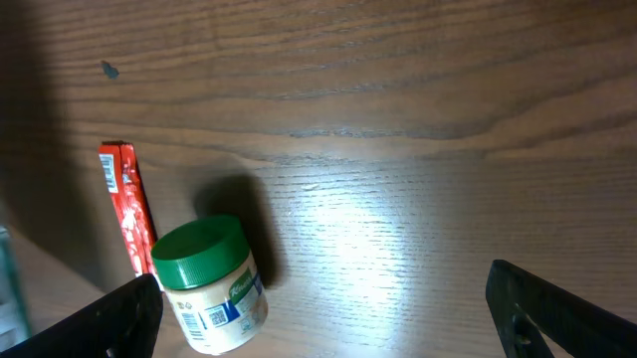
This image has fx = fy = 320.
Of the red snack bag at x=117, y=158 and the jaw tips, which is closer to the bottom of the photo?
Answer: the jaw tips
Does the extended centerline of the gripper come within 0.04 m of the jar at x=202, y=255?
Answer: no
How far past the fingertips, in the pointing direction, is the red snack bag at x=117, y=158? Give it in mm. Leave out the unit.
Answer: 177
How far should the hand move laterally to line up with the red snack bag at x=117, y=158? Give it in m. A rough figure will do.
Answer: 0.17 left
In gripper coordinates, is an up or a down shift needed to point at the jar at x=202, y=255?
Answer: down
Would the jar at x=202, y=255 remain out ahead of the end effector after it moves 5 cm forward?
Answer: yes
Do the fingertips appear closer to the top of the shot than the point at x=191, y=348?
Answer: yes
